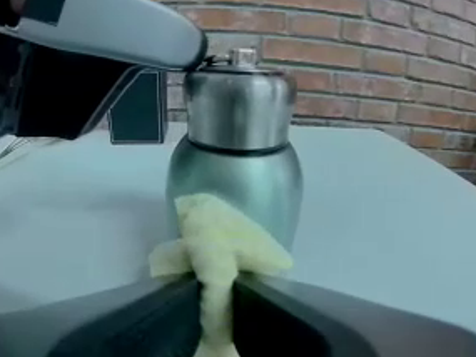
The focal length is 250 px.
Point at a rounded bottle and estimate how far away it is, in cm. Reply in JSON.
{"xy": [243, 160], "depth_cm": 10.5}
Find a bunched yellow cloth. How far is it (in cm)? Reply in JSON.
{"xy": [217, 254], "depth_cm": 8.3}
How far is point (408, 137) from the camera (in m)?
0.59
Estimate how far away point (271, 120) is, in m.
0.10
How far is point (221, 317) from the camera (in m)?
0.08
